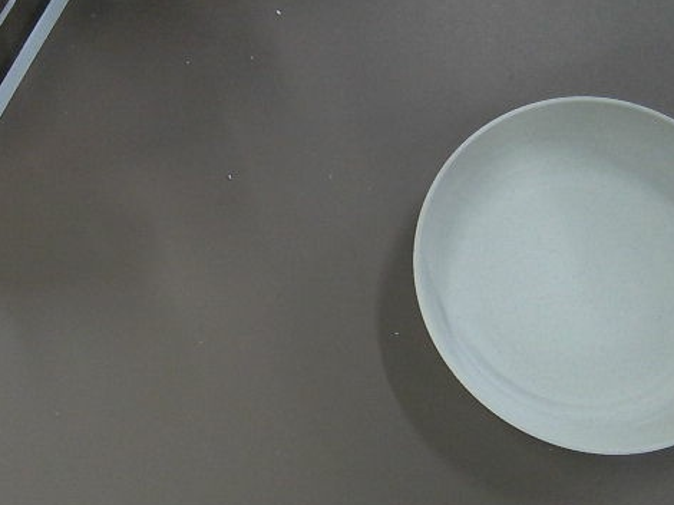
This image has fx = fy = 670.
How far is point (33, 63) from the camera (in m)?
0.41
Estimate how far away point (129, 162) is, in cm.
40.0
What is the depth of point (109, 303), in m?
0.39
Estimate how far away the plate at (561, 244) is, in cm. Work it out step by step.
Actual size ≈ 19.6 cm
Edges: (561, 98), (561, 445)
Apparent size = 445 - 98 = 347 px
Depth = focal length · actual size / apparent size = 670 · 19.6 / 347 = 37.8 cm
